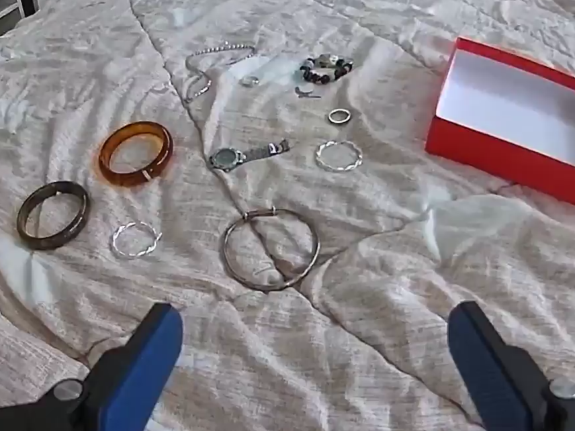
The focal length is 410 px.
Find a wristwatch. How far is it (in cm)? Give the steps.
Pixel: (227, 158)
Opposite edges: (211, 164), (286, 139)
Apparent size = sqrt((286 - 211)**2 + (164 - 139)**2) = 79 px
Real size ~ 7.1 cm
Distance = focal length * real size / apparent size = 410 * 7.1 / 79 = 36.8 cm
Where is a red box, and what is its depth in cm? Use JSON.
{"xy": [517, 119], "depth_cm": 40.0}
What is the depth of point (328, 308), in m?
0.246
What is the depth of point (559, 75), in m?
0.423
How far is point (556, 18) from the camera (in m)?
0.701
